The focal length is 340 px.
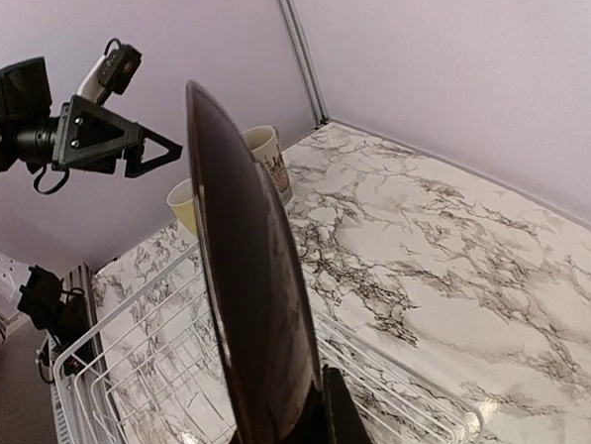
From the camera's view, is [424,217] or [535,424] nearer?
[535,424]

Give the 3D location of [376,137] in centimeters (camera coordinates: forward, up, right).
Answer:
(75.1, 19.3, 18.6)

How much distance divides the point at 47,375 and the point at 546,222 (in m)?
0.90

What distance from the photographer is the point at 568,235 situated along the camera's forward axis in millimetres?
401

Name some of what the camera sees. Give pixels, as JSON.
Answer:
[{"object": "plate", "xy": [249, 277]}]

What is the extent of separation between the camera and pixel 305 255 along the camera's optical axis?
53.9 cm

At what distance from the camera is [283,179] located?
624mm

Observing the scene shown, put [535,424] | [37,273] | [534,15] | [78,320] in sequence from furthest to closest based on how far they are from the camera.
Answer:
1. [78,320]
2. [37,273]
3. [534,15]
4. [535,424]

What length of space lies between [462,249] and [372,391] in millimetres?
241

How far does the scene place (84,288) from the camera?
0.64 metres

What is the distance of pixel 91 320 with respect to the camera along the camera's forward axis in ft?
1.82

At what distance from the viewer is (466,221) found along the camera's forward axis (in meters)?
0.49

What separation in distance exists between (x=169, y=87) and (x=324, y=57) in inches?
14.64

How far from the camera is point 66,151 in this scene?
0.832 feet

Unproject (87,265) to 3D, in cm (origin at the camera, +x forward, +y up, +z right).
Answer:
(72.4, -10.7, -50.6)

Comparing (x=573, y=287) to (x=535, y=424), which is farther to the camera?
(x=573, y=287)

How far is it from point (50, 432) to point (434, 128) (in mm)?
882

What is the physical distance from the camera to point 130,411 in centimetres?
39.8
